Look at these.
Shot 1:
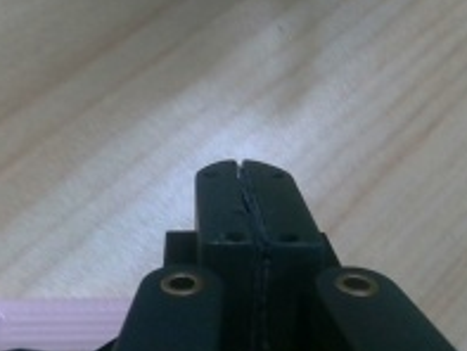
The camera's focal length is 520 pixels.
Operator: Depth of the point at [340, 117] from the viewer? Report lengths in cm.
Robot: The depth is 13.9 centimeters.
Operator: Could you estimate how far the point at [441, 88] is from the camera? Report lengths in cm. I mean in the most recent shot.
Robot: Roughly 14.8 centimeters from the viewpoint.
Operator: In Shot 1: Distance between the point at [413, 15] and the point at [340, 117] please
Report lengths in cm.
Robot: I get 4.5 centimeters.
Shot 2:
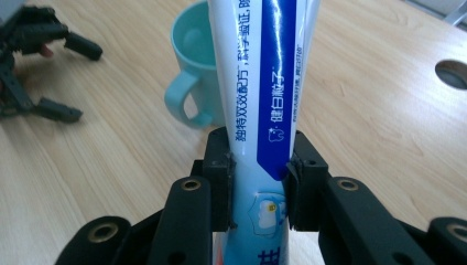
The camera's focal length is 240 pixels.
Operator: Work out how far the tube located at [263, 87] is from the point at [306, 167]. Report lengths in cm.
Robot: They're about 2.9 centimeters apart.
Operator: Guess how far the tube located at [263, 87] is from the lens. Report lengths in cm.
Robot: It's about 7.6 centimeters away.
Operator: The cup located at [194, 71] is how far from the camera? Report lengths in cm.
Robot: Roughly 18.0 centimeters from the viewpoint.
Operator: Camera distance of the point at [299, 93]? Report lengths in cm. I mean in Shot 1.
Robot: Around 14.0 centimeters.
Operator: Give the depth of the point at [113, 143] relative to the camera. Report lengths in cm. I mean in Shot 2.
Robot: About 26.0 centimeters.
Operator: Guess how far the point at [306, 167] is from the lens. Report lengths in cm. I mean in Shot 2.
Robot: 7.5 centimeters.
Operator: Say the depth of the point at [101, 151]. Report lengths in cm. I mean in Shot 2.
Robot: Approximately 25.5 centimeters.
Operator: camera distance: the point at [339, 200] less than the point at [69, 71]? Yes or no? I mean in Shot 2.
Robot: yes
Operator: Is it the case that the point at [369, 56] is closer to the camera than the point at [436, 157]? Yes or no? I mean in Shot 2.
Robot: no
